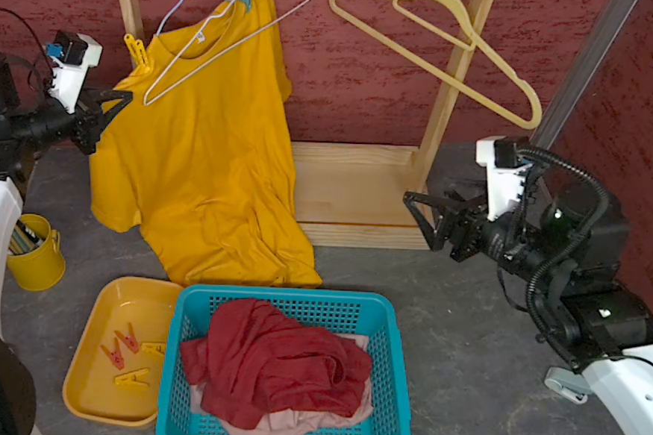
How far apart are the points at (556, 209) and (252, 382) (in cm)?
44.8
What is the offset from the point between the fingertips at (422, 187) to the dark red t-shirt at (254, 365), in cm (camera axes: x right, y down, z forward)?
-21.8, 25.1, 6.8
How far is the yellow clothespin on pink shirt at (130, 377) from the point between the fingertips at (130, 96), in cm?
45.4
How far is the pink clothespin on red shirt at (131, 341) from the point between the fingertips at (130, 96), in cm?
42.2
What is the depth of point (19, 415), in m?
0.478
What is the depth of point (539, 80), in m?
1.129
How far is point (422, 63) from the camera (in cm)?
87.5
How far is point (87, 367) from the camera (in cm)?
89.4
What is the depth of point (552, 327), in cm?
52.8
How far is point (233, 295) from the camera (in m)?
0.887
